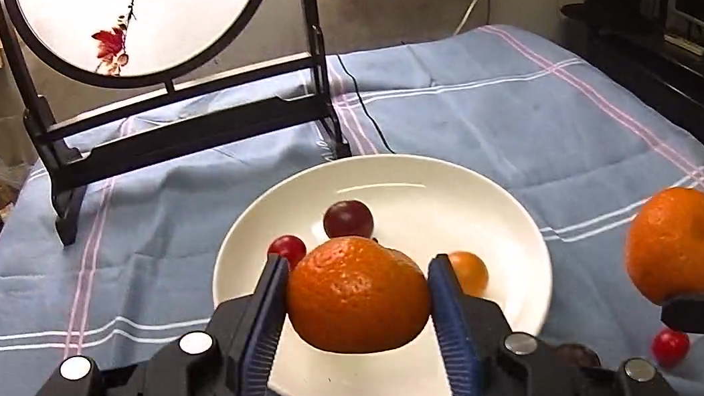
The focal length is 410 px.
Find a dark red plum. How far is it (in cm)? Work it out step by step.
Position in the image: (348, 219)
Opposite edges: (322, 219), (373, 219)
Size in the image = 373 - 322 = 51 px
Physical size: about 4.1 cm
Distance from the camera = focal length * physical size / size in the image = 410 * 4.1 / 51 = 33.0 cm
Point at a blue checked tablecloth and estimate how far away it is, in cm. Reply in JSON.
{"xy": [497, 126], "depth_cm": 49.4}
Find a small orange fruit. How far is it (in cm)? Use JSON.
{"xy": [468, 270], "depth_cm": 27.8}
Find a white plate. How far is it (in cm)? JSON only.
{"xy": [510, 233], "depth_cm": 32.3}
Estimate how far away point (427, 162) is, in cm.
39.1
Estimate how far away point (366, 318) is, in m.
0.102
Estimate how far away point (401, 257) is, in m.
0.115
